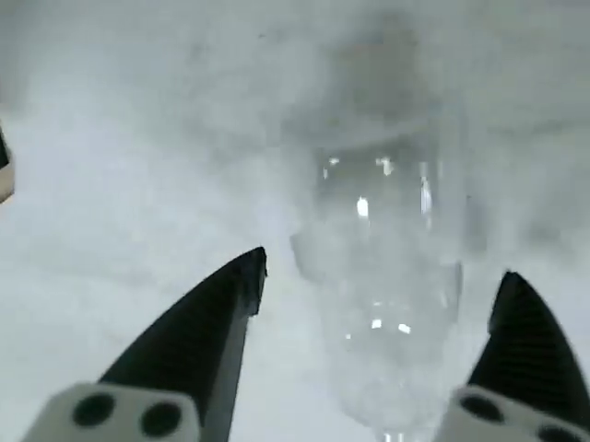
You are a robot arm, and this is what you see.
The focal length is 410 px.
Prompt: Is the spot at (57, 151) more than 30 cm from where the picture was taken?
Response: no

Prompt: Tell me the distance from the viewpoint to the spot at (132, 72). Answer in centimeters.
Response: Depth: 14.8 cm.

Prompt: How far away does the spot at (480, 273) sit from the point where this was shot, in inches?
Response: Estimated at 5.6 in.

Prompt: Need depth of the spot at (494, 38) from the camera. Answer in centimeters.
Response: Around 11.6 cm.

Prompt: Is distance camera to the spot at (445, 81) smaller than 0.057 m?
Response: no

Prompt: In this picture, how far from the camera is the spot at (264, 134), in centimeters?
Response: About 14.4 cm.

